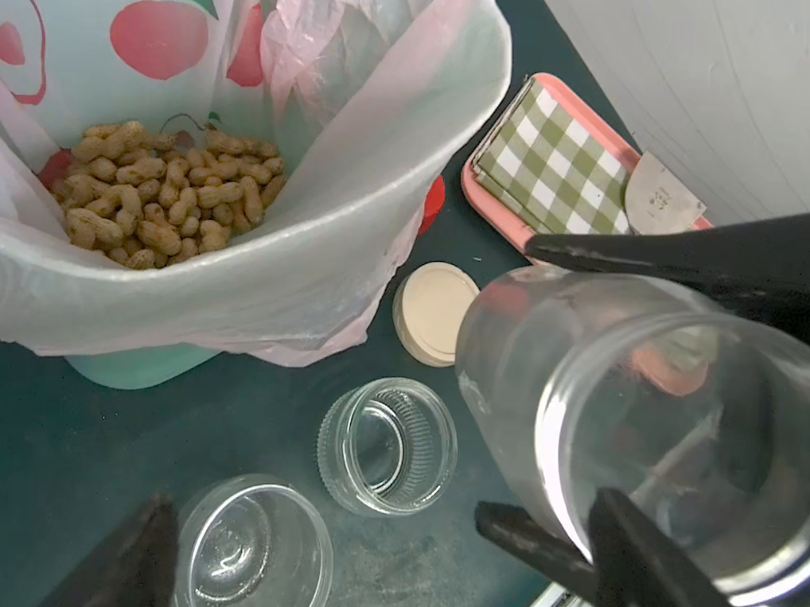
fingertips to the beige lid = 354 mm
